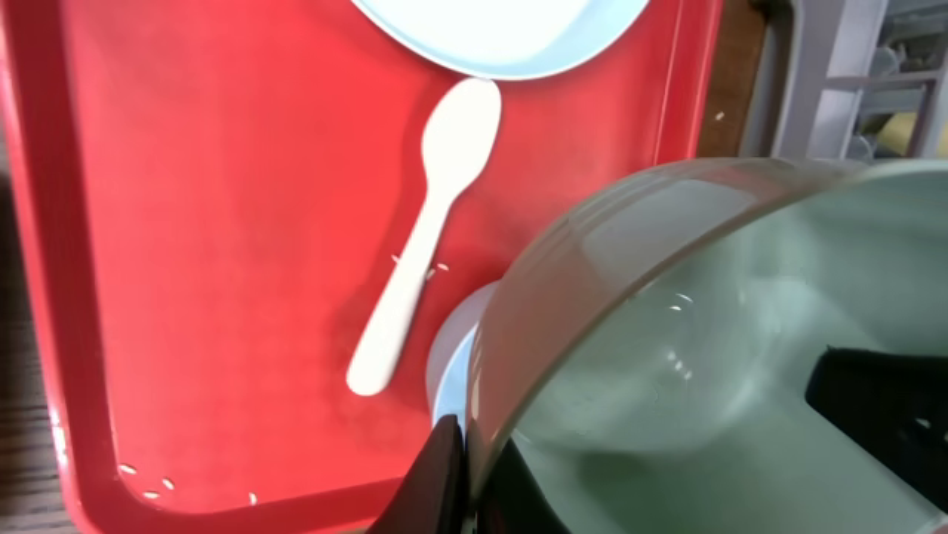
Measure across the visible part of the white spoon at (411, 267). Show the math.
Real size ~ 15.8 cm
Opposite edges: (366, 395), (479, 79)
Size in the image = sqrt((479 - 366)**2 + (395 - 79)**2) = 336 px
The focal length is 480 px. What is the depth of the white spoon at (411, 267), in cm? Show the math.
Distance = focal length * real size / size in the image = 480 * 15.8 / 336 = 22.6 cm
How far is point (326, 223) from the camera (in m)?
0.214
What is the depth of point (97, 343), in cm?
19.1
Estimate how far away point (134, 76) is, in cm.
17.5
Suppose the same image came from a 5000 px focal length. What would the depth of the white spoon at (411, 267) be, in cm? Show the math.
Distance = focal length * real size / size in the image = 5000 * 15.8 / 336 = 235.1 cm
